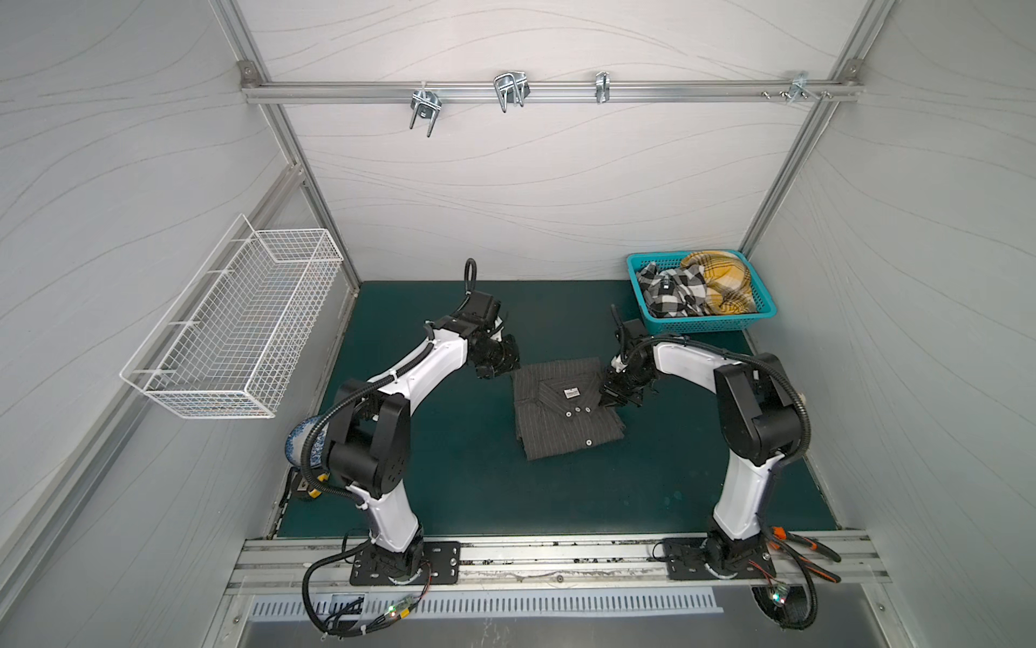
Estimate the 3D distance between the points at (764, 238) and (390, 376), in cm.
109.6
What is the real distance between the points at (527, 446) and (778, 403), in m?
0.501
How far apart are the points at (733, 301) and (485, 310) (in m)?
0.716
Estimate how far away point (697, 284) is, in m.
1.109
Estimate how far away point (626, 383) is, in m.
0.856
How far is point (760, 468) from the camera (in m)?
0.550
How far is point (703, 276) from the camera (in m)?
1.124
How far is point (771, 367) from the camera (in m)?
0.515
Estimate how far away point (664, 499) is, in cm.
83.2
